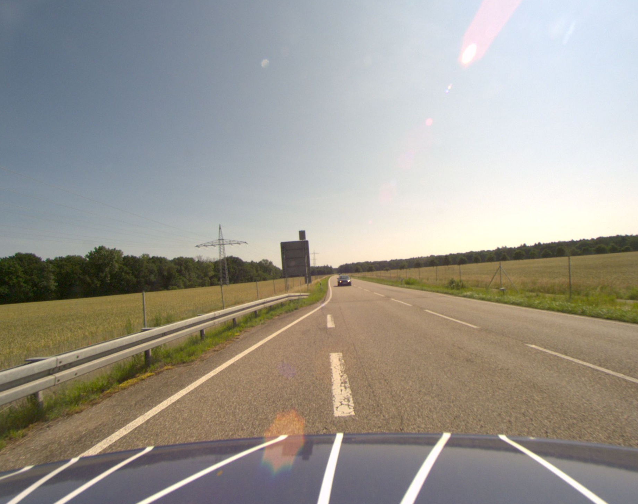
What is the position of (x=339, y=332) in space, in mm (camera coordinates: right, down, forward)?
(687, 2629, 10098)

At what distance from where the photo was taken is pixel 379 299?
70.6 ft

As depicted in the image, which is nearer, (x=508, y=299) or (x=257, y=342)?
(x=257, y=342)

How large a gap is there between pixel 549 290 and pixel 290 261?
2042 centimetres

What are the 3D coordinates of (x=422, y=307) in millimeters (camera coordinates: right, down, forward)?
(5438, 2863, 15884)

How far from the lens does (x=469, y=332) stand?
8.94m

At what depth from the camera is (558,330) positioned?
28.2 feet

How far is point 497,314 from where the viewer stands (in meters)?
12.4

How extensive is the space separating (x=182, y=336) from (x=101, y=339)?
1131 cm

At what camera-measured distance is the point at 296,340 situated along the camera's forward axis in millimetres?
8099

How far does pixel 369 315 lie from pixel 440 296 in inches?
367

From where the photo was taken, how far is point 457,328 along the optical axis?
9.74 meters

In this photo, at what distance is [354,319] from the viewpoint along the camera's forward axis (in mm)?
12842

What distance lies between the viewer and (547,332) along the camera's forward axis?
8.33 m

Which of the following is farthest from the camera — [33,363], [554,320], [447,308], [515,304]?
[447,308]

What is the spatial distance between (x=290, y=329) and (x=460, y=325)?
572 cm

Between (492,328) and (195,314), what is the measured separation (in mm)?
21036

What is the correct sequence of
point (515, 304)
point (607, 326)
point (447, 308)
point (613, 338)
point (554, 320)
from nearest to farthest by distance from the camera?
point (613, 338)
point (607, 326)
point (554, 320)
point (515, 304)
point (447, 308)

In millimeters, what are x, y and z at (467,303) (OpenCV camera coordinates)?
(8292, 2840, 16829)

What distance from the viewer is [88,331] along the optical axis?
16.4 meters

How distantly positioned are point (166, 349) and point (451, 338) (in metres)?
6.88

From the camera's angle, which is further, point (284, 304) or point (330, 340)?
point (284, 304)

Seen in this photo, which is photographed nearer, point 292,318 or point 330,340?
point 330,340
